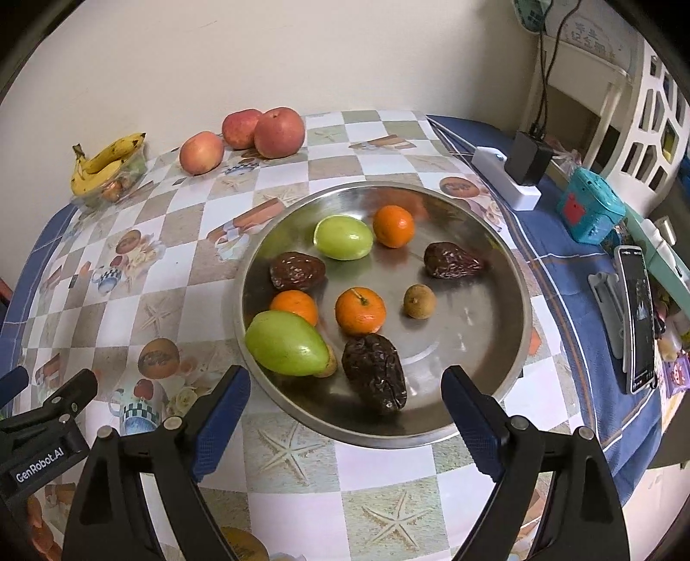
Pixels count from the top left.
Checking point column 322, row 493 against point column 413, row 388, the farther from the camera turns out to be point column 413, row 388.
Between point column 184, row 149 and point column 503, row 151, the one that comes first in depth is point column 184, row 149.
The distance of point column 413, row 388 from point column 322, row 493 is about 3.9in.
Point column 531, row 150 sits 8.6in from the camera.
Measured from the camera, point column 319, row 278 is 8.4in away.
